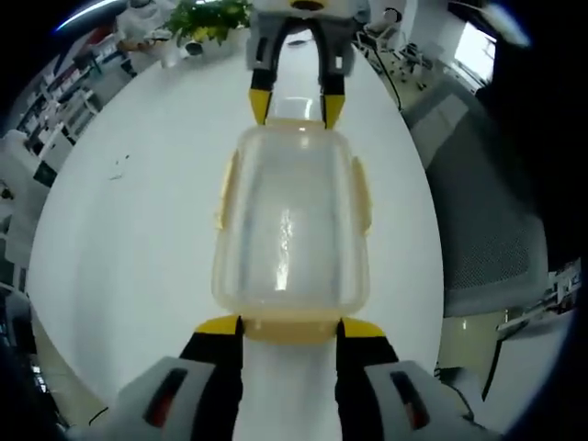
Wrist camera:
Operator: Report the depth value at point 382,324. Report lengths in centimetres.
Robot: About 18.9 centimetres
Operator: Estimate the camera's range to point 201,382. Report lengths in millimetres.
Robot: About 46 millimetres
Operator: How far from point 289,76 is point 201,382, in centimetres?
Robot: About 56.3 centimetres
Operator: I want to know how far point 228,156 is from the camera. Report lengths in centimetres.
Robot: About 27.5 centimetres
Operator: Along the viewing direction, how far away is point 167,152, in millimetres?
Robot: About 284 millimetres
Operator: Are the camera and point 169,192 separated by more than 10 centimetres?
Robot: Yes
